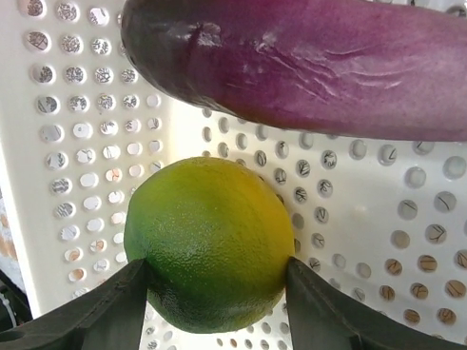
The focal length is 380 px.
How wide is the green-yellow fruit at pixel <206, 243> from the gripper's point of view?
[1] 25 cm
[2] 6 cm
[3] 12 cm

2

Is the green-yellow fruit at pixel <206, 243> or the purple eggplant at pixel <325, 60> the nearer one?
[1] the purple eggplant
[2] the green-yellow fruit

1

Give an estimate of the distance between the purple eggplant at pixel <325, 60> and the green-yellow fruit at pixel <206, 243>.
[1] 42 cm
[2] 23 cm
[3] 12 cm
[4] 7 cm

4

